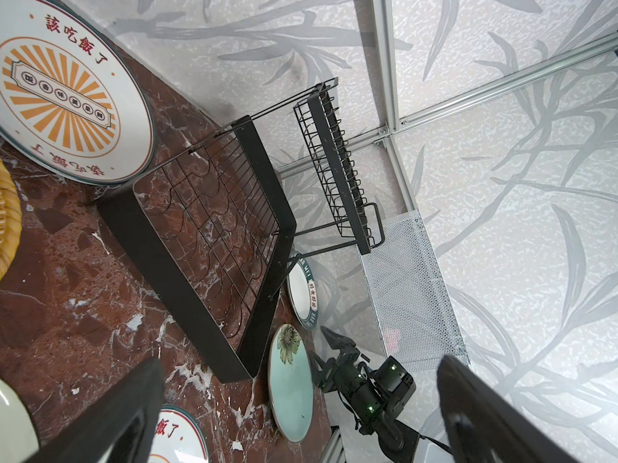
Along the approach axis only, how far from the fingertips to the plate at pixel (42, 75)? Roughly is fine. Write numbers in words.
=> twenty-seven centimetres
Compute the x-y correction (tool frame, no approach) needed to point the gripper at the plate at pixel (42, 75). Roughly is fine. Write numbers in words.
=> left: twenty-seven centimetres, then up: seven centimetres
